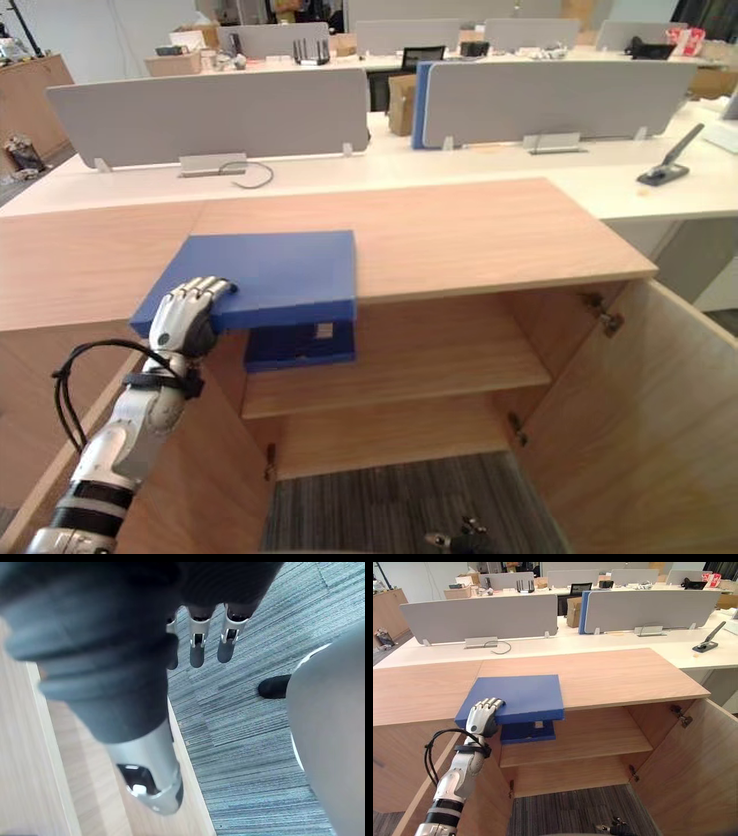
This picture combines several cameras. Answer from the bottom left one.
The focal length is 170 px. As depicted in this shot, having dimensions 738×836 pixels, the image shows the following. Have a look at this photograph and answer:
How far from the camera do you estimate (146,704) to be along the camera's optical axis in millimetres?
57

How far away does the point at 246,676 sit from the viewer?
0.575 meters

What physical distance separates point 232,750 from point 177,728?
0.731ft

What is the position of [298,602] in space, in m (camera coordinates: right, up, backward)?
(0.349, 0.296, -0.494)

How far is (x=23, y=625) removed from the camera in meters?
0.045

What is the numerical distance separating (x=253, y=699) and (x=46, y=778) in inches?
22.51

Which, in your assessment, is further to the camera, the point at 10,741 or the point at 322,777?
the point at 10,741

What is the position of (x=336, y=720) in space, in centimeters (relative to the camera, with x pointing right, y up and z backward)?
(8.9, -0.8, -9.6)

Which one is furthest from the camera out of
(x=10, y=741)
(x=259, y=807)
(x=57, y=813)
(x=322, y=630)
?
(x=259, y=807)

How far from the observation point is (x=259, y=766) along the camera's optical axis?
0.574 m

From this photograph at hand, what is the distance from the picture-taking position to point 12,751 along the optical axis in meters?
0.364

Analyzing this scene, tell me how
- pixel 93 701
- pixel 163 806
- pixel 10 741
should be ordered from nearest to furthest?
pixel 93 701, pixel 163 806, pixel 10 741

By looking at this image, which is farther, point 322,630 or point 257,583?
point 322,630

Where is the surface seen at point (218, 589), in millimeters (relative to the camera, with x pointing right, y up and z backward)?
(17, 47, -69)

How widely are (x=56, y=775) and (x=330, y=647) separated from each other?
39.6 cm

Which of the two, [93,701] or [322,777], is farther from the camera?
[322,777]

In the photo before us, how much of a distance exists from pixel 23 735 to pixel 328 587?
2.683 ft

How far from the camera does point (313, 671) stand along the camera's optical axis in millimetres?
114

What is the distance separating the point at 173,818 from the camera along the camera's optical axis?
648 mm

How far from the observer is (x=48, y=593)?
0.041 m

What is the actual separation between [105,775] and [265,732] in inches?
25.91

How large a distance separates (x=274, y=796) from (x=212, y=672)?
0.459 metres

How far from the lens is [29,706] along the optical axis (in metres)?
0.325
